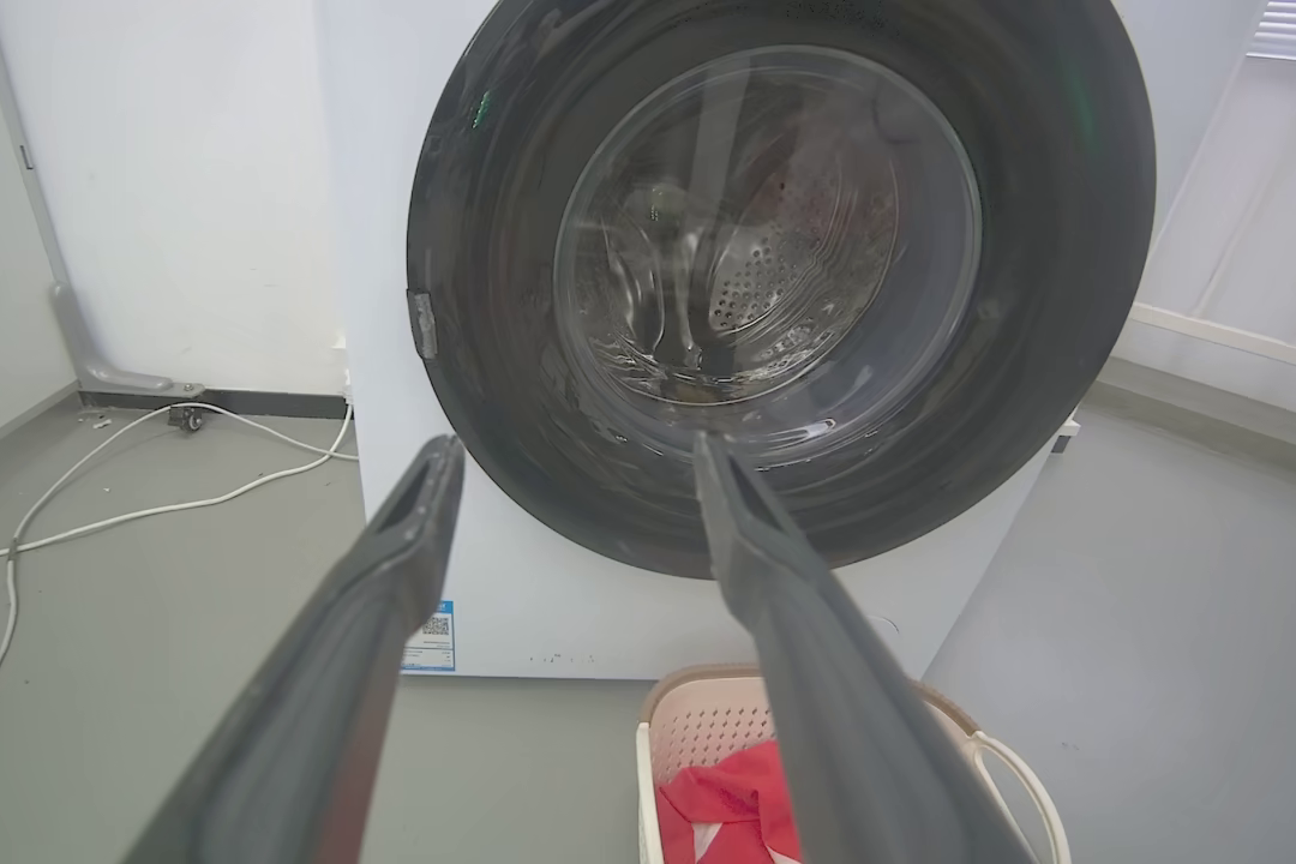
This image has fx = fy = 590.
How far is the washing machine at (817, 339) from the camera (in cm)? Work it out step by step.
Actual size ≈ 56.0 cm
Endpoints: (347, 339), (1115, 339)
Size in pixels = 1115 - 347 = 768 px
Distance from the camera = focal length × actual size / size in pixels = 590 × 56.0 / 768 = 43.0 cm
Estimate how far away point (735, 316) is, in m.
0.502
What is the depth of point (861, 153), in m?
0.411
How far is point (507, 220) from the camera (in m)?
0.395
